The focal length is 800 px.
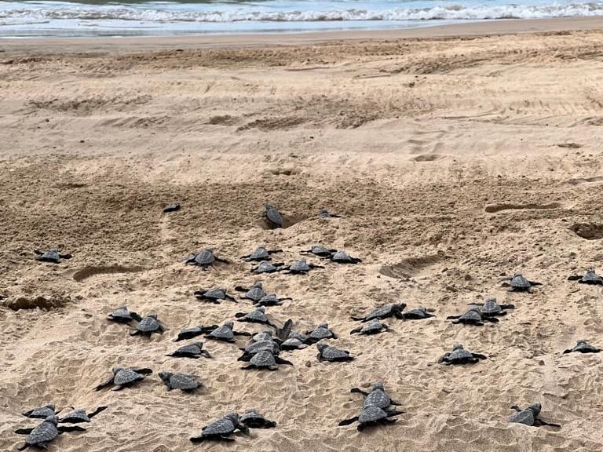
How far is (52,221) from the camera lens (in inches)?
232

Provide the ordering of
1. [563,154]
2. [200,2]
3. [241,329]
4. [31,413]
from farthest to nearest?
[200,2], [563,154], [241,329], [31,413]

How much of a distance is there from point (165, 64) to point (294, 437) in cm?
774

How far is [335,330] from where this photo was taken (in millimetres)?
4238

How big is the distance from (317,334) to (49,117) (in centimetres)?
540

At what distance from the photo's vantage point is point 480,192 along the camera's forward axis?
637 centimetres

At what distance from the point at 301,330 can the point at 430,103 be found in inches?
199

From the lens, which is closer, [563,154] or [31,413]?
[31,413]

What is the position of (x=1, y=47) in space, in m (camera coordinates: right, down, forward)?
(-4.45, -2.65, 11.91)

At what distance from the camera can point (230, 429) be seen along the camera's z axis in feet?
10.6

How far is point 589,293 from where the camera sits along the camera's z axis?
4.52 metres

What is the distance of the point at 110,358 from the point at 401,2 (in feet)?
51.8

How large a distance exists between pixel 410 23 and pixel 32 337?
12.4m

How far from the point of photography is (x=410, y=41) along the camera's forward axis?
1180cm

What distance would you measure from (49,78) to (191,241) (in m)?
5.04

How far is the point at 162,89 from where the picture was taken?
9086 mm

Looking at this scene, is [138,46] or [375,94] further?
[138,46]

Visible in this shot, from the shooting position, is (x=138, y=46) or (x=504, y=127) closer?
(x=504, y=127)

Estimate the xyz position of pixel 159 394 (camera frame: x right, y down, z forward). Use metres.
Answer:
(-0.64, 0.76, 3.60)

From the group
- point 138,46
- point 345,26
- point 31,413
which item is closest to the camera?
point 31,413

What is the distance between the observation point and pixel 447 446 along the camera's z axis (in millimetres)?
3223

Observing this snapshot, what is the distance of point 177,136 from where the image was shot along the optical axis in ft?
25.8

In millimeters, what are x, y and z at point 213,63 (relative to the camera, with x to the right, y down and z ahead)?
(-1136, -2095, 10320)
